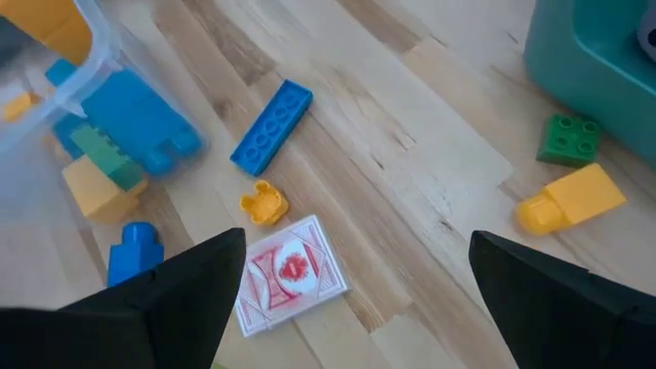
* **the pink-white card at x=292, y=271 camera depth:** 10.5 inches.
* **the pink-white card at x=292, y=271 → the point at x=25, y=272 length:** 11.9 inches.
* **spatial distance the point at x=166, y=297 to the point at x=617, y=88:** 10.7 inches.
